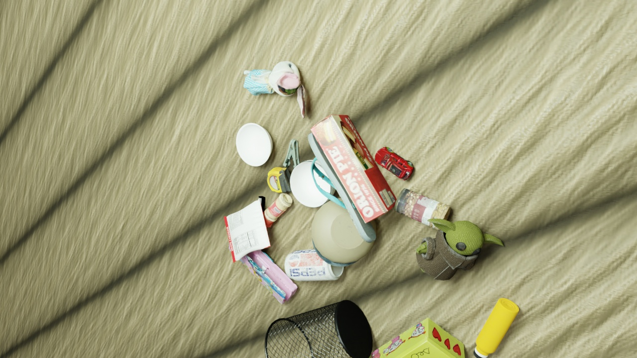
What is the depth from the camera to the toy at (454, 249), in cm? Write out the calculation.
Edges: (418, 246), (504, 245)
Physical size across the view ≈ 17.4 cm
Size in pixels = √((504 - 418)² + (246 - 245)²) = 86 px
Focal length ≈ 460 px
Distance = focal length × physical size / size in pixels = 460 × 17.4 / 86 = 93.1 cm
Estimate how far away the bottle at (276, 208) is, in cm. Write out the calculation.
Edges: (290, 195), (265, 222)
Physical size across the view ≈ 9.6 cm
Size in pixels = √((290 - 265)² + (222 - 195)²) = 37 px
Distance = focal length × physical size / size in pixels = 460 × 9.6 / 37 = 119.4 cm
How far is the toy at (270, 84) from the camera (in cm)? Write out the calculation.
Edges: (243, 72), (306, 101)
Physical size across the view ≈ 16.6 cm
Size in pixels = √((306 - 243)² + (101 - 72)²) = 69 px
Distance = focal length × physical size / size in pixels = 460 × 16.6 / 69 = 110.7 cm
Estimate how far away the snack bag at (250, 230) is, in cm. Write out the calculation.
Edges: (260, 198), (233, 261)
Physical size across the view ≈ 18.1 cm
Size in pixels = √((260 - 233)² + (261 - 198)²) = 69 px
Distance = focal length × physical size / size in pixels = 460 × 18.1 / 69 = 120.7 cm
